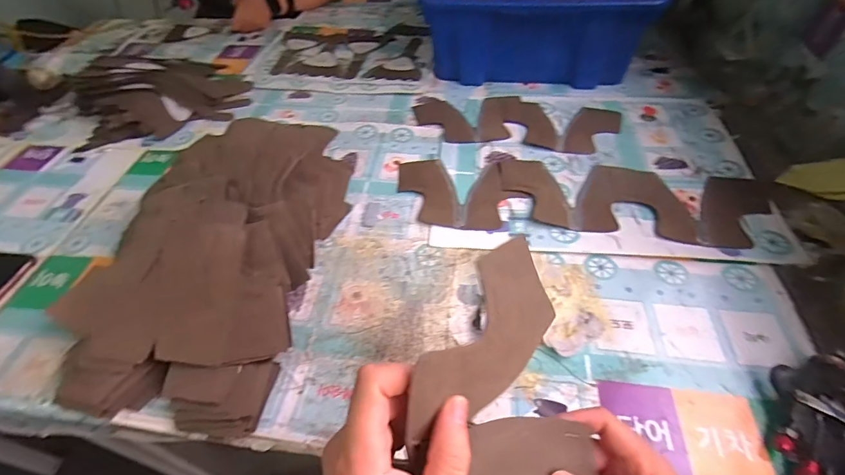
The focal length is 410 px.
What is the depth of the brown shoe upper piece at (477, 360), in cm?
27.2
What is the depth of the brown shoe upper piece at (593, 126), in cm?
70.6
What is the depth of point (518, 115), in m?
0.74
